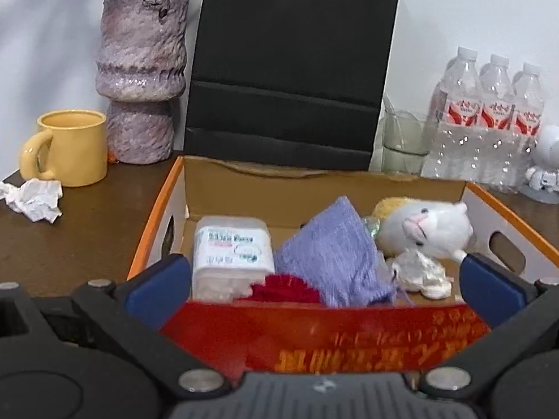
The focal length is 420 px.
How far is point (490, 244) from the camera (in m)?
0.425
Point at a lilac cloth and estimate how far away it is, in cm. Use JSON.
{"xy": [337, 261], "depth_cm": 31.1}
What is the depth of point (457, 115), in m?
0.640
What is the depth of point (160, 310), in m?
0.117
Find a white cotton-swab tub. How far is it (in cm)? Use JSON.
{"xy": [231, 255], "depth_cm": 31.1}
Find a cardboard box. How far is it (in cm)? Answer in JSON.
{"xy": [329, 335], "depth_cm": 23.5}
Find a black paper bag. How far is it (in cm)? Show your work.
Position in the image: (295, 57)
Edges: (195, 39), (386, 70)
Apparent size = sqrt((386 - 195)^2 + (70 - 39)^2) = 193 px
Actual size: about 25.4 cm
Distance from the camera = focal length * actual size / apparent size = 420 * 25.4 / 193 = 55.3 cm
